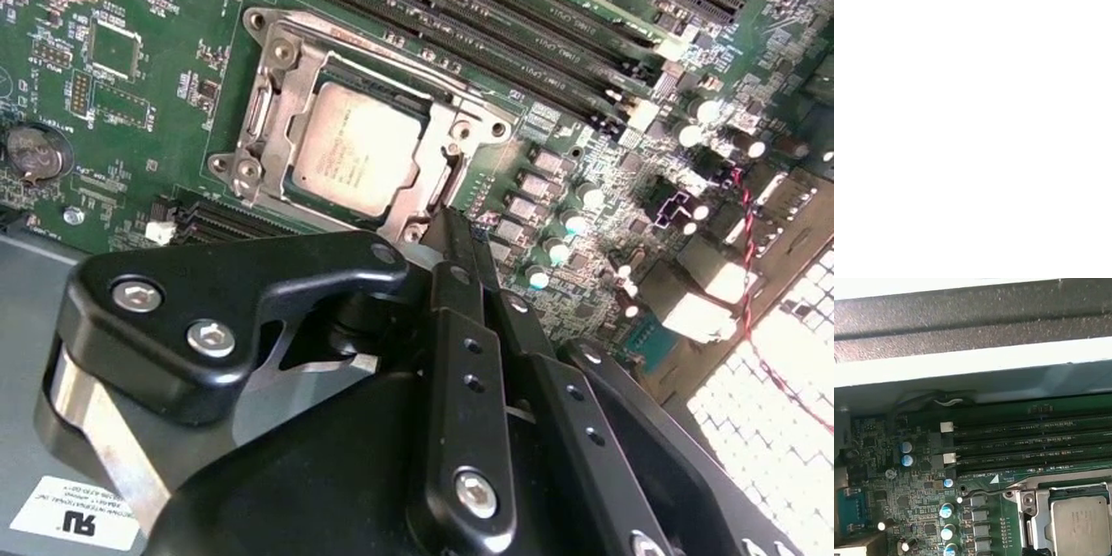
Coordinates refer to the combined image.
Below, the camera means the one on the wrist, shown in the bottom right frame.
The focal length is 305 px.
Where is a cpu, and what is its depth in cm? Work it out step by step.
Location: (1080, 529)
Edge pixels: (1051, 532), (1109, 524)
Span in pixels = √((1109 − 1051)² + (532 − 524)²) = 59 px
True span ≈ 4.0 cm
Depth = focal length × true span / span in pixels = 305 × 4.0 / 59 = 20.7 cm
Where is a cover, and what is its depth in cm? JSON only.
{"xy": [1080, 485], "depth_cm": 21.0}
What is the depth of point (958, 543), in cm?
21.4
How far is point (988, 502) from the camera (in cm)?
21.5
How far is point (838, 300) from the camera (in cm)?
6.4
